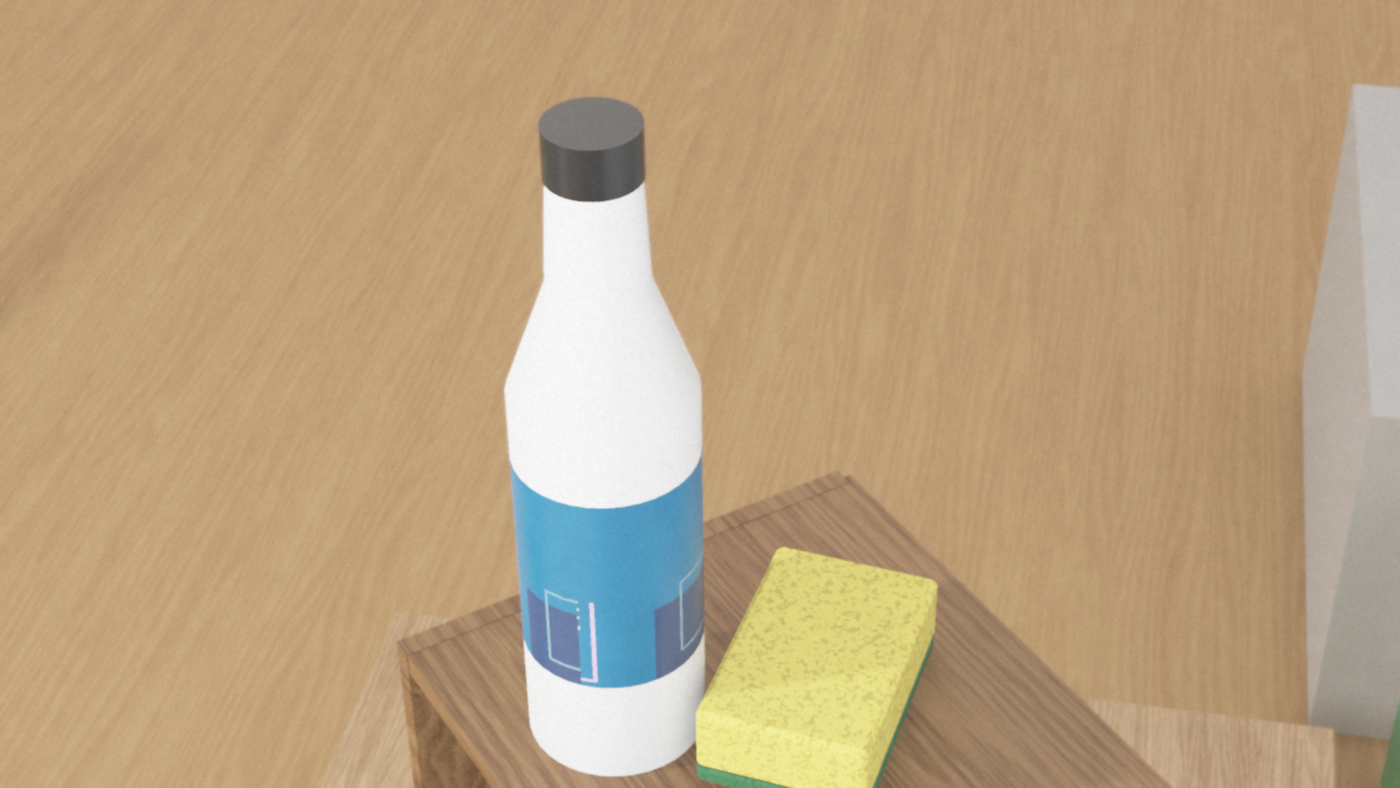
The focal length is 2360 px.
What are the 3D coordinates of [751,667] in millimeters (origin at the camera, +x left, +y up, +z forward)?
(-17, -90, 776)

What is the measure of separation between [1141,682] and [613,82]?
5.267 feet

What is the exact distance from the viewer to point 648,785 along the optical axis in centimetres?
77.6

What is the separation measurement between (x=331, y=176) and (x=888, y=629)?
3049 millimetres

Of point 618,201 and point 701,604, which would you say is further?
point 701,604

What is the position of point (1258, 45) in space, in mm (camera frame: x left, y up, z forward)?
(-960, 599, 4049)

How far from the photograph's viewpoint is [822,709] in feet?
2.492

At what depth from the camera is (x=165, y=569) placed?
298.2cm

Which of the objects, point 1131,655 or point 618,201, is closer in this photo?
point 618,201

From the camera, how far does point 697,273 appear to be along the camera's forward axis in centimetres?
350.6

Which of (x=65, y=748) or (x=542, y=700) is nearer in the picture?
(x=542, y=700)

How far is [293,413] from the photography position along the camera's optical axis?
324.1 centimetres

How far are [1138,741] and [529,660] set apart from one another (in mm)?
956

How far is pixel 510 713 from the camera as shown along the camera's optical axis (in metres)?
0.803

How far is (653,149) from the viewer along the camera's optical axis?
12.449ft

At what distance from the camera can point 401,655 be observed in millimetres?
832

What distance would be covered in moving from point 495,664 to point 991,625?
0.176 meters

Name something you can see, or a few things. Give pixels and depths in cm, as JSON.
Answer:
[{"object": "bottle", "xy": [606, 466], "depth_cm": 70.1}]
